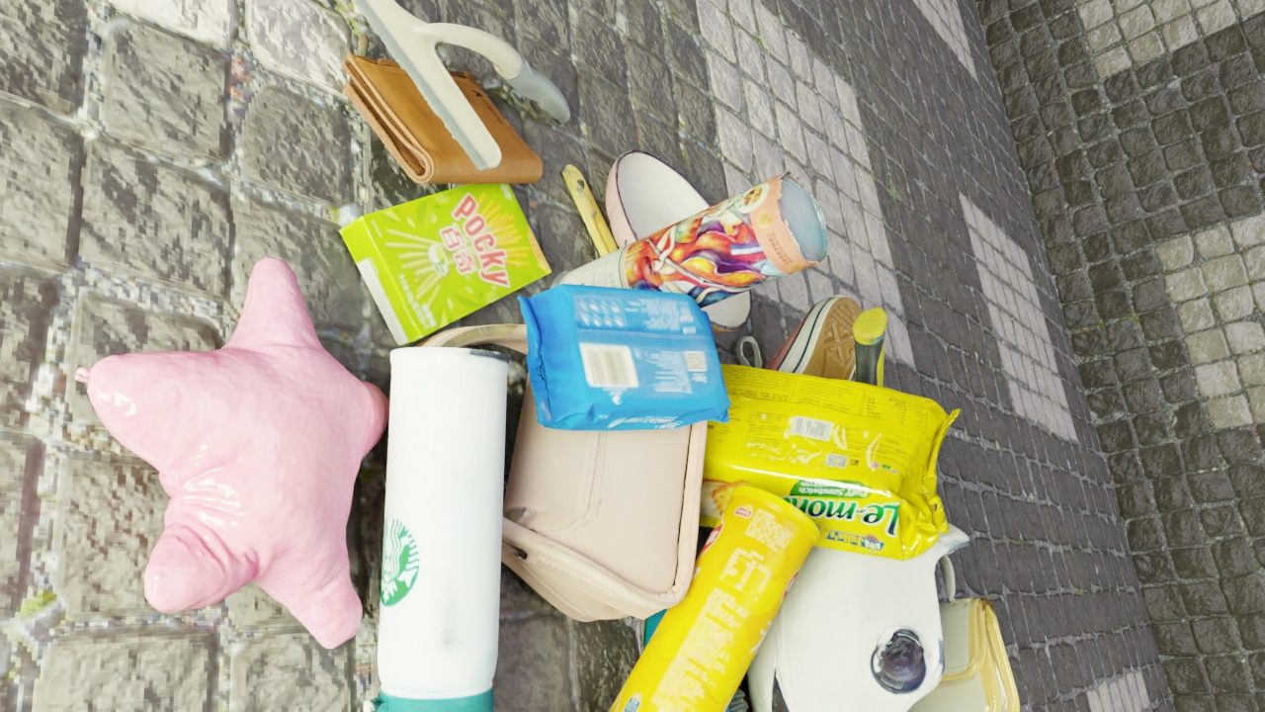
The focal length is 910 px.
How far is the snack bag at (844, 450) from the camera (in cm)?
74.9
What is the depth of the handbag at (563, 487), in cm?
62.4
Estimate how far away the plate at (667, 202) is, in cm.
84.0
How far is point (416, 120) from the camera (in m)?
0.627
